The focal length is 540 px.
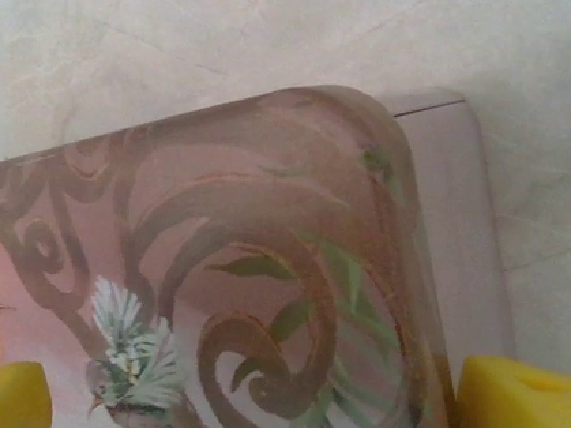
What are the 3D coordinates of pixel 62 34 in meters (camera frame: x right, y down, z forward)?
(-0.094, -0.075, 0.214)

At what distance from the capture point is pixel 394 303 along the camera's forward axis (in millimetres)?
83

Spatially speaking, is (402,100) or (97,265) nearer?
(97,265)

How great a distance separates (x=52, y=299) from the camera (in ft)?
0.383

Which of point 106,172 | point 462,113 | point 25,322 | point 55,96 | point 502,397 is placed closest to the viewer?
point 502,397

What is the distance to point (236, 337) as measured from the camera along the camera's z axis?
3.68 inches

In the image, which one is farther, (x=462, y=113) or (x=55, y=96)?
(x=55, y=96)

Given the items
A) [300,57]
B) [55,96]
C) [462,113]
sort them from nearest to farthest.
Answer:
[462,113], [300,57], [55,96]

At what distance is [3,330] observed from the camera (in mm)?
128

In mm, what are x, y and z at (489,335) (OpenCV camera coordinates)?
(50, 30, 138)

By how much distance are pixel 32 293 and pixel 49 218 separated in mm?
20

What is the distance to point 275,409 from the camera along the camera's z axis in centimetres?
9.2

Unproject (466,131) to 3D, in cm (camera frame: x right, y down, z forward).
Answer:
(4.7, -2.2, 14.3)

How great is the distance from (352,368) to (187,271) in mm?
33

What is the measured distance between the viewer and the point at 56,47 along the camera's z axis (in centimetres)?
21.7

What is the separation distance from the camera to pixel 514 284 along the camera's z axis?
151mm

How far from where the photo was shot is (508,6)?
0.136 m

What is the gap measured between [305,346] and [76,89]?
0.175 metres

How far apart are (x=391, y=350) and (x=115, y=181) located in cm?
5.9

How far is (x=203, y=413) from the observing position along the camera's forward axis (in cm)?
10.0

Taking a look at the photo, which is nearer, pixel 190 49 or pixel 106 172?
pixel 106 172

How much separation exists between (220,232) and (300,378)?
0.027 metres

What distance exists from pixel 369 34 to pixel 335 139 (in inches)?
3.38
